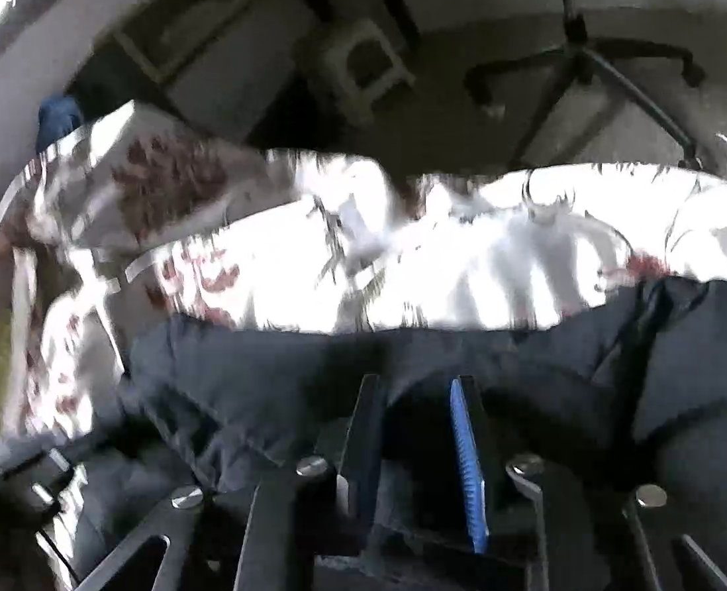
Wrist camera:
Query: Let me know the depth of point column 322, row 460. In cm, please.
Result: 8.5 cm
Query: Measure how much further back point column 680, row 26 is relative to point column 587, row 466. In cm, please.
Result: 68.7 cm
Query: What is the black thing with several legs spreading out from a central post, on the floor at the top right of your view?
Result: A swivel chair's base
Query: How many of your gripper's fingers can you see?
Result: I can see two gripper fingers.
Query: Which is closest to the camera between point column 546, row 221 and point column 169, row 518?
Result: point column 169, row 518
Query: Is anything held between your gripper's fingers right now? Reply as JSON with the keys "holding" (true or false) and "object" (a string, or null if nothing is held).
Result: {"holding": false, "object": null}
Query: What depth would a depth sensor at the camera report for the floral bedsheet at column 489, row 248 (cm)?
Result: 22.7 cm
